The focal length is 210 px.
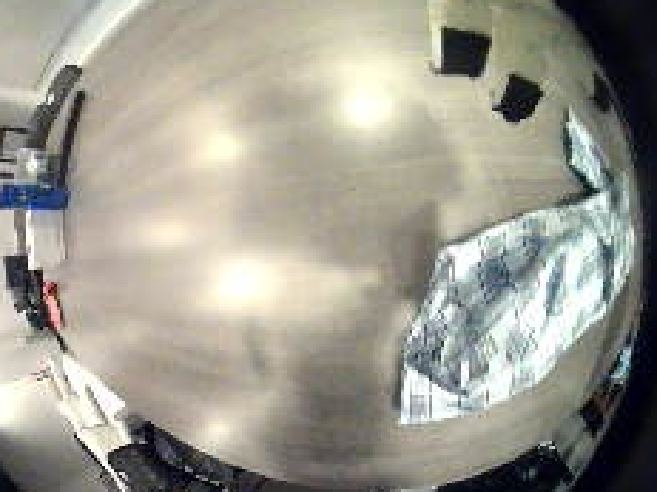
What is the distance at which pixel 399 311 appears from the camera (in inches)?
8.01

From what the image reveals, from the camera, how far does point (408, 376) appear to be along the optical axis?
195 mm

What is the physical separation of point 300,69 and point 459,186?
8.24 inches

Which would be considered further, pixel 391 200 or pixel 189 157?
pixel 189 157

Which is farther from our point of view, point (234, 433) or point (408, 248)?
point (234, 433)

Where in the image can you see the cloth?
(513, 300)

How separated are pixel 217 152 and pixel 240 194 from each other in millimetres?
66

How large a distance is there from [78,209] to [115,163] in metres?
0.22

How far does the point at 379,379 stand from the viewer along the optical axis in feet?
0.69

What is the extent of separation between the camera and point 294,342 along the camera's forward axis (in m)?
0.22

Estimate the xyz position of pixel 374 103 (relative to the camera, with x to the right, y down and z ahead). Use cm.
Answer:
(5.3, -14.2, 19.6)

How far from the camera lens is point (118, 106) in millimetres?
244

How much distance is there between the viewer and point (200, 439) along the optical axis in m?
0.25

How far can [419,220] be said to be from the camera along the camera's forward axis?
19.7cm

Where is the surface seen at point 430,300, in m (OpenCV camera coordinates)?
(0.098, 0.049, 0.196)

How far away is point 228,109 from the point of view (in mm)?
215

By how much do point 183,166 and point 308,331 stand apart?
260 millimetres

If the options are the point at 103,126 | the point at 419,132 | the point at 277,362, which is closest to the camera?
the point at 419,132

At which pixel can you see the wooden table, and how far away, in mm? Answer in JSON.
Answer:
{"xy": [214, 186], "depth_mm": 222}
